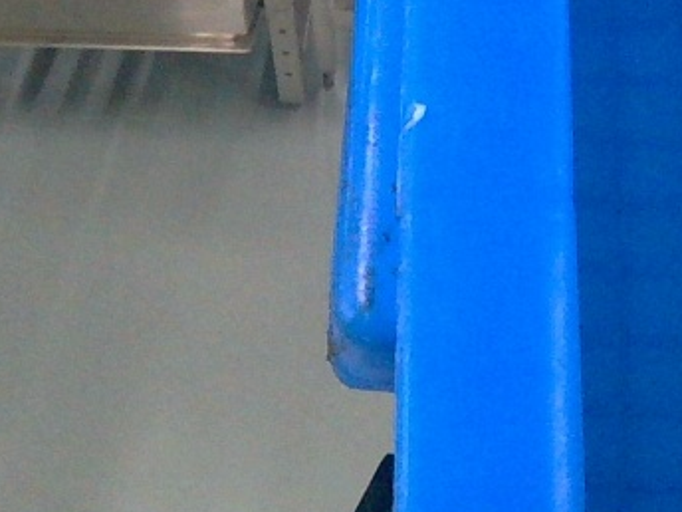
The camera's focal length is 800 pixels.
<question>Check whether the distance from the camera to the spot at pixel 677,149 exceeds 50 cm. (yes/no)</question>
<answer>no</answer>
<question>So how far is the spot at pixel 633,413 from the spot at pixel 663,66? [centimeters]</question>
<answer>11.2</answer>
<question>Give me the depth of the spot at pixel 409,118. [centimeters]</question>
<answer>7.5</answer>
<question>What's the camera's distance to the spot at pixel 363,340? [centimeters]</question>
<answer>7.9</answer>
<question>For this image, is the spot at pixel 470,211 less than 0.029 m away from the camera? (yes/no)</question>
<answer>no</answer>
